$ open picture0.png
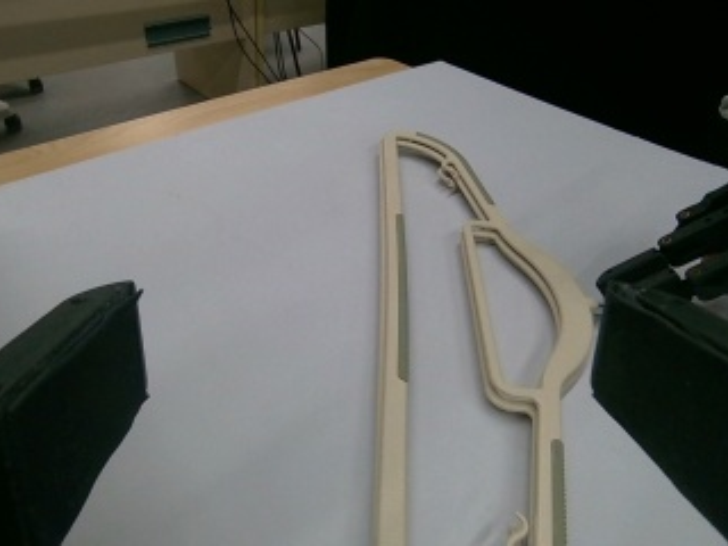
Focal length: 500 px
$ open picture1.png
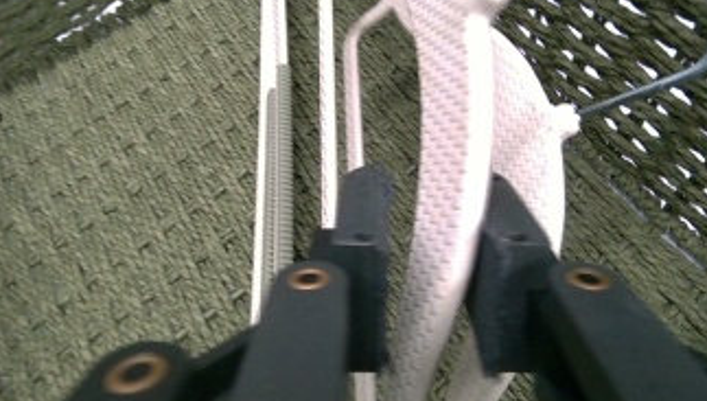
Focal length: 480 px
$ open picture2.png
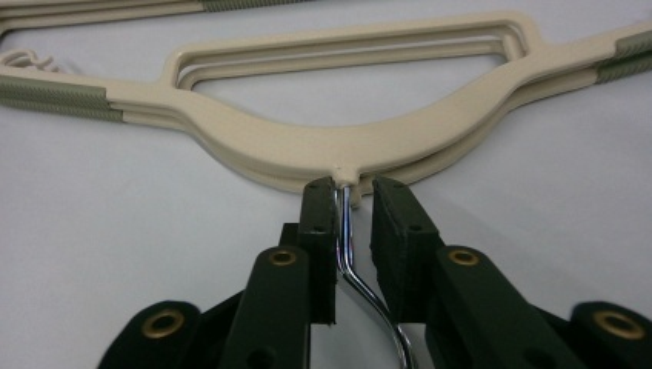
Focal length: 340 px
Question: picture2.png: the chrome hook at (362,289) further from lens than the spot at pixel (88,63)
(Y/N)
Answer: N

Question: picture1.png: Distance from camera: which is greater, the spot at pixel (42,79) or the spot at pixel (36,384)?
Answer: spot at pixel (42,79)

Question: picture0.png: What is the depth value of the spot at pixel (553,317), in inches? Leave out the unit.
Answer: 12.9

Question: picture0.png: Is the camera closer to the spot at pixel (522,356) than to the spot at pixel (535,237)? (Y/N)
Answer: Y

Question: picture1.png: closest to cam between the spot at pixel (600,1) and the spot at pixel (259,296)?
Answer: spot at pixel (600,1)

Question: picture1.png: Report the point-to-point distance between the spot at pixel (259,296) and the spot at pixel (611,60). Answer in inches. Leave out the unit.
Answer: 6.0

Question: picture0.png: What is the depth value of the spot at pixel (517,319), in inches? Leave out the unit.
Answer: 12.7

